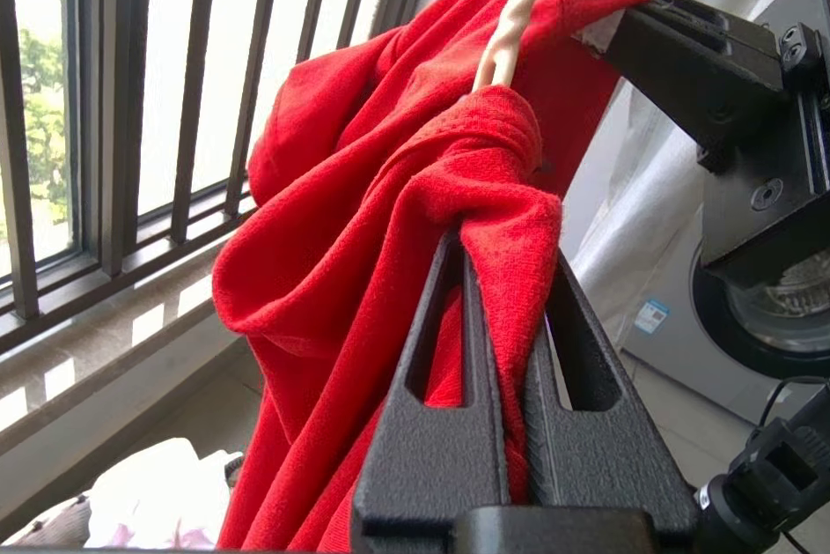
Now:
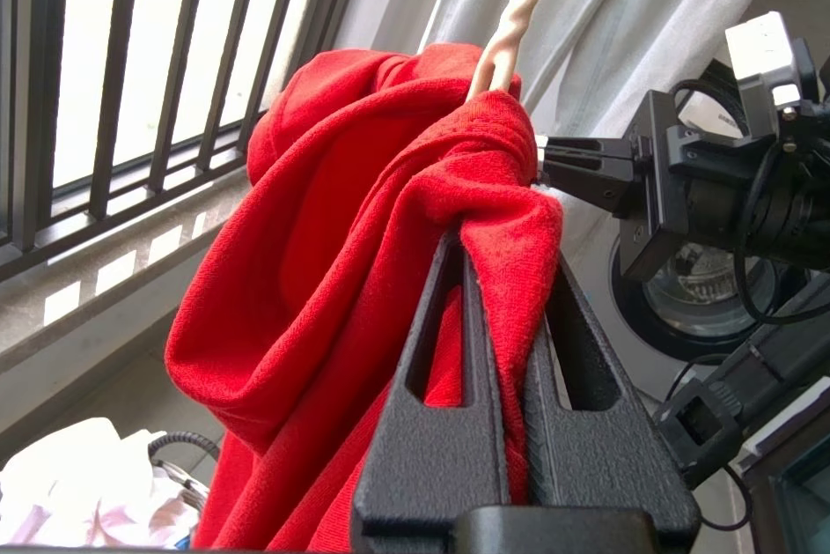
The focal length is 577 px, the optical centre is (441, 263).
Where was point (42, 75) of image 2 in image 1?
[126, 108]
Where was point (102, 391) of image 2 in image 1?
[184, 411]
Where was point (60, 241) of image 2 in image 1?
[144, 266]
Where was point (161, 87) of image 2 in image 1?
[235, 115]
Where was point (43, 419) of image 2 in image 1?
[130, 438]
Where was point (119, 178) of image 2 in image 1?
[197, 204]
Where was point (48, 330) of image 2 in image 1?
[136, 351]
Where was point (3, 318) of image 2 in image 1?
[94, 340]
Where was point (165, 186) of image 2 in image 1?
[240, 210]
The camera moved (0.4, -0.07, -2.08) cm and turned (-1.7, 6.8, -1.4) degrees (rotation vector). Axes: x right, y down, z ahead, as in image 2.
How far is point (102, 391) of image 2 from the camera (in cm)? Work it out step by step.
Match in image 1: (184, 411)
Lens distortion: small
With the camera's turn undone = (184, 411) rotated by (1.7, -6.8, 1.4) degrees = (96, 394)
Parallax in x = 96 − 102 = -6 px, too small to triangulate
Estimated depth ≈ 103.7 cm
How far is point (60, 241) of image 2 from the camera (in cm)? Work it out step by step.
Match in image 1: (144, 266)
Lens distortion: small
With the camera's turn undone = (144, 266) rotated by (1.7, -6.8, 1.4) degrees = (51, 240)
Parallax in x = 51 − 60 = -9 px, too small to triangulate
Estimated depth ≈ 84.6 cm
